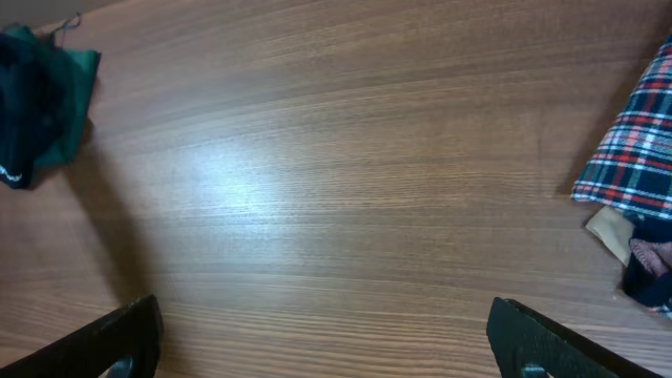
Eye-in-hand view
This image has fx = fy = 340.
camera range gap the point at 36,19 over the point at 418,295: 10.1 in
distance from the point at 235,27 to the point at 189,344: 18.0 in
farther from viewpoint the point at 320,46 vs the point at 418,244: The point at 320,46
